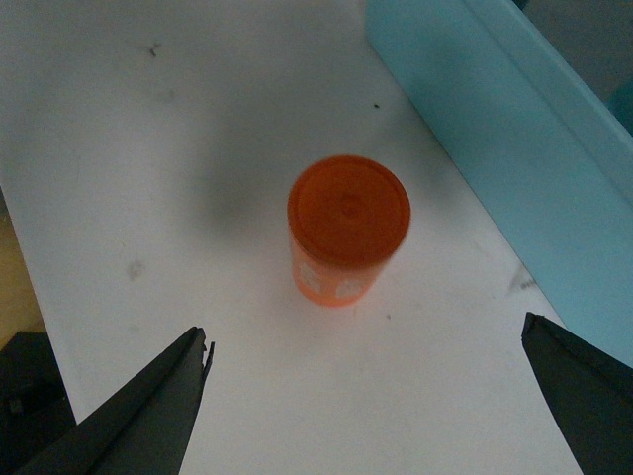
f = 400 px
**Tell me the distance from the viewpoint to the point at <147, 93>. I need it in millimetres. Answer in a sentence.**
The camera is separated from the point at <147, 93> by 252 millimetres.

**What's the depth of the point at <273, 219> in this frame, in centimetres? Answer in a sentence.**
Along the camera's viewing axis, the point at <273, 219> is 22.6 centimetres out.

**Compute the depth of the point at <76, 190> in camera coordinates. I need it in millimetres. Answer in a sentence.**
Along the camera's viewing axis, the point at <76, 190> is 227 millimetres out.

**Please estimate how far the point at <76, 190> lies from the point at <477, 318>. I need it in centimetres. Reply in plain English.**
Straight-line distance, the point at <76, 190> to the point at <477, 318>: 23.8 centimetres.

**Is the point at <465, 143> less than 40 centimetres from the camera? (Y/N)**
Y

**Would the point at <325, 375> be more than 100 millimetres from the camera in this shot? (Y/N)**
Y

